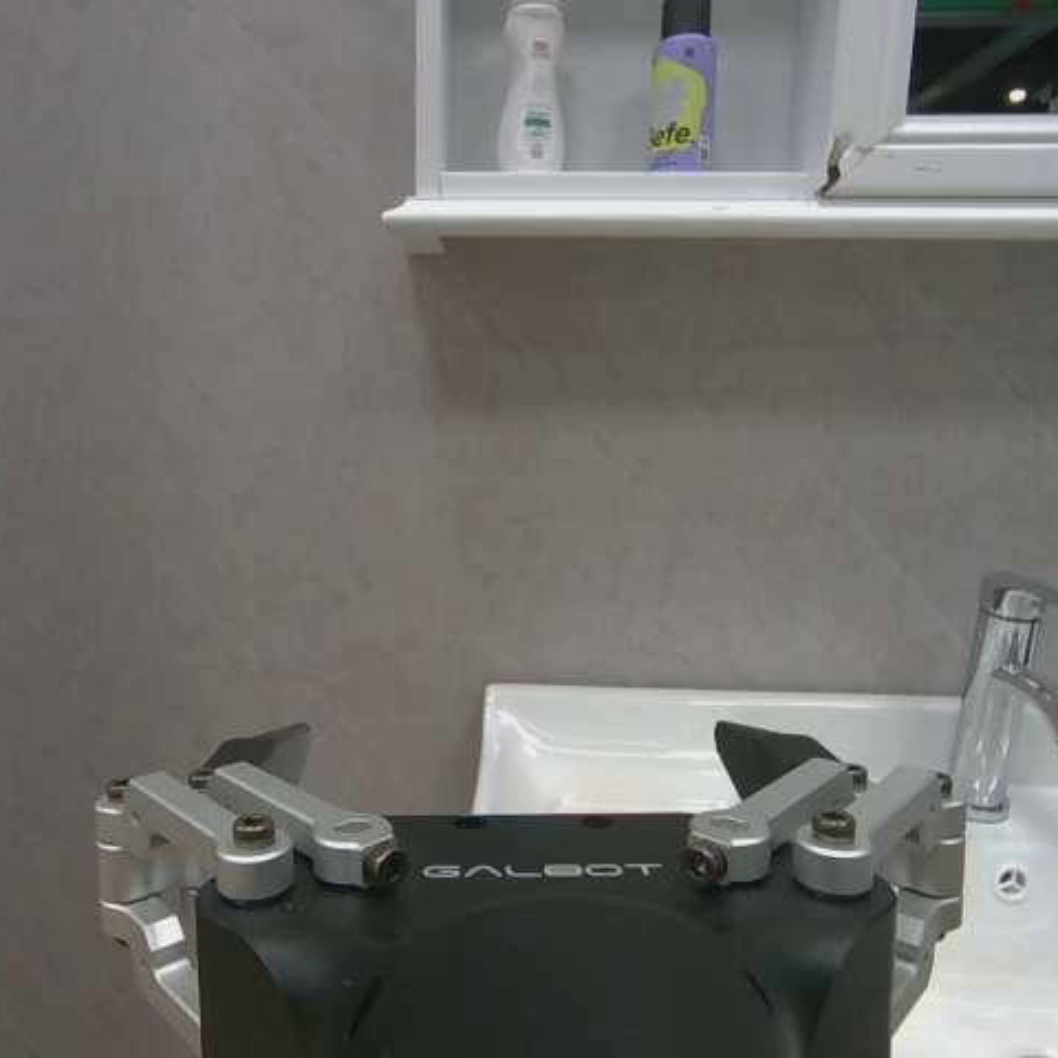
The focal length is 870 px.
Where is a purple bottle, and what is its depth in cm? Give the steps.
Pixel: (688, 56)
Edge pixels: (652, 84), (716, 87)
Apparent size = sqrt((716 - 652)**2 + (87 - 84)**2) = 64 px
Real size ~ 4.4 cm
Depth = focal length * real size / apparent size = 870 * 4.4 / 64 = 59.8 cm
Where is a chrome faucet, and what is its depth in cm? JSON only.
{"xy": [1001, 682], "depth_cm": 64.4}
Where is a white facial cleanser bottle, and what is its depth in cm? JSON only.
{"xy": [532, 126], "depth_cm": 61.6}
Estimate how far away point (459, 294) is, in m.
0.71
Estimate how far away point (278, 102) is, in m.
0.70
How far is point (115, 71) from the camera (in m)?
0.70
